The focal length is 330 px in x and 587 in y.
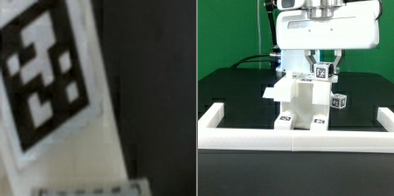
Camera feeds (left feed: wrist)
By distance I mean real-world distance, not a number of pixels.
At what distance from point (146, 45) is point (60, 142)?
0.361 feet

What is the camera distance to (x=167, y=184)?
0.215 m

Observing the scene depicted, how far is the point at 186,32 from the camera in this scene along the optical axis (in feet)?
0.651

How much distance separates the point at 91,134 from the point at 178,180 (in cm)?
13.2

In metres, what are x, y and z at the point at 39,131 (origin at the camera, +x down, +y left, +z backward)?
(0.005, 0.017, -0.094)

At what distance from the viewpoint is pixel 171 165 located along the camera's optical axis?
21.3cm

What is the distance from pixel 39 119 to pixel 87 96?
1.4 centimetres

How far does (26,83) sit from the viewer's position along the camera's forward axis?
92 mm

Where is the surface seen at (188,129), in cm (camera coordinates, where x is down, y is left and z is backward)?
(1.1, -5.6, -21.0)

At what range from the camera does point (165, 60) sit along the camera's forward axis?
0.654 ft

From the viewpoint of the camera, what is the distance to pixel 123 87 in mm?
199

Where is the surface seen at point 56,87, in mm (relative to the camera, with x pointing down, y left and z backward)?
(-2, 12, -93)

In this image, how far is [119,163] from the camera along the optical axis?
0.330 feet

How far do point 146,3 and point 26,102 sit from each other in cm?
11.4

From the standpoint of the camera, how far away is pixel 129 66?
0.645ft

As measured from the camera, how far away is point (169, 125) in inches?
8.18

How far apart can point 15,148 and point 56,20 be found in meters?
0.024

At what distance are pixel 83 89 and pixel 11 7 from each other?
23mm
